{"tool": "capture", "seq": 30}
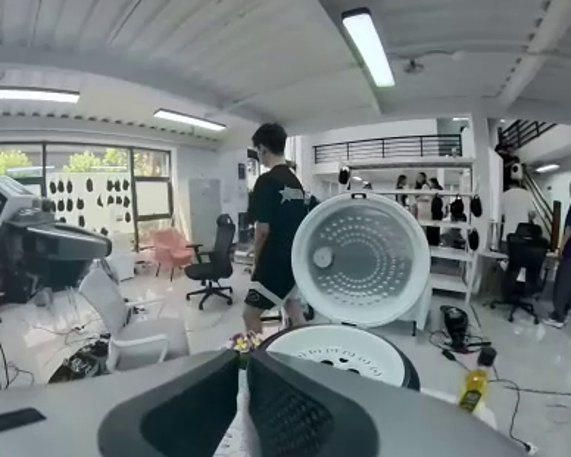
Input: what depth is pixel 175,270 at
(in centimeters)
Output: Its depth is about 363 centimetres.
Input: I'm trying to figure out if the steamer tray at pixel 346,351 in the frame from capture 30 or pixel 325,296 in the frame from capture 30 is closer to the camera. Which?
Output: It looks like the steamer tray at pixel 346,351 in the frame from capture 30 is nearer.
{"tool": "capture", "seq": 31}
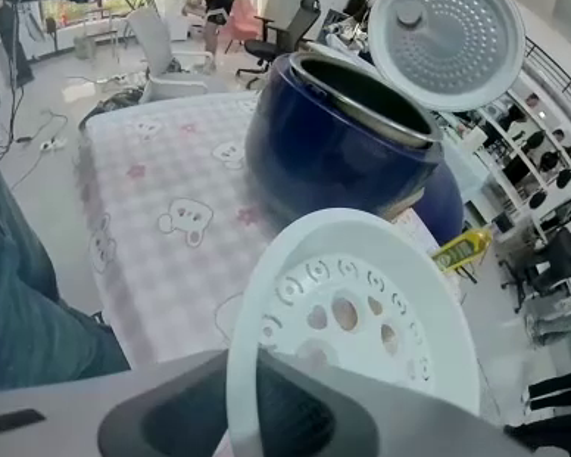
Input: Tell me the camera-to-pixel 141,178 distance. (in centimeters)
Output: 34 centimetres, roughly.
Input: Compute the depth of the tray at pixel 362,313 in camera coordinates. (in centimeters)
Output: It's about 16 centimetres away.
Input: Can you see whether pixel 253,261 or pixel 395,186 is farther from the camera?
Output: Pixel 253,261 is farther.
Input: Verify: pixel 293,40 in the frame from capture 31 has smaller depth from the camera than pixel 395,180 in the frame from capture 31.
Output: no
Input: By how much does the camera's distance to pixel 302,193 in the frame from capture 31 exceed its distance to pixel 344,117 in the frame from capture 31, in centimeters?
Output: Depth difference is 7 centimetres.
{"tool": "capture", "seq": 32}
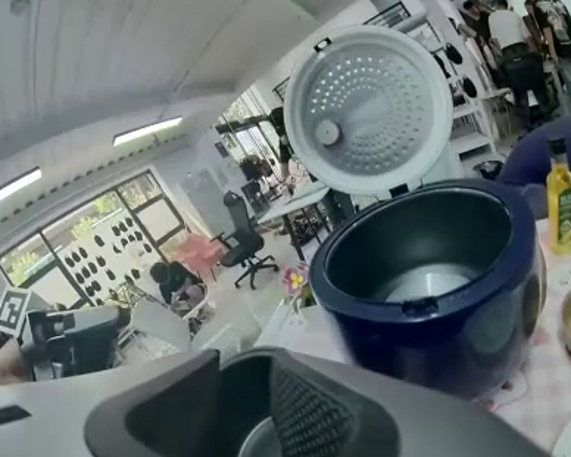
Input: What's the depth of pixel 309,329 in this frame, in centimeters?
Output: It's roughly 49 centimetres from the lens.
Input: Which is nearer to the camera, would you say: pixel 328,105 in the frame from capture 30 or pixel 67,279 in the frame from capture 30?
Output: That's pixel 67,279 in the frame from capture 30.
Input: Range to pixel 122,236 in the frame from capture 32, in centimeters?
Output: About 358 centimetres.
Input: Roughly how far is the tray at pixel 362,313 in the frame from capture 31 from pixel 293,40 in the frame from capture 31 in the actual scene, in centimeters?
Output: roughly 274 centimetres
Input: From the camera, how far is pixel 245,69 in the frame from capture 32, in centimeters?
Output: It's 347 centimetres away.
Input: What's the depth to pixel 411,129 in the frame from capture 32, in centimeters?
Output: Approximately 33 centimetres.
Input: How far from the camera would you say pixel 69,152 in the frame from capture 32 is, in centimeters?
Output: About 217 centimetres from the camera.
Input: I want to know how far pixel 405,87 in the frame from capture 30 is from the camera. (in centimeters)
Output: I'd estimate 272 centimetres.
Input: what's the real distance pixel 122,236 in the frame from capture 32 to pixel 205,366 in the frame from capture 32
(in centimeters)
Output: Around 467 centimetres.
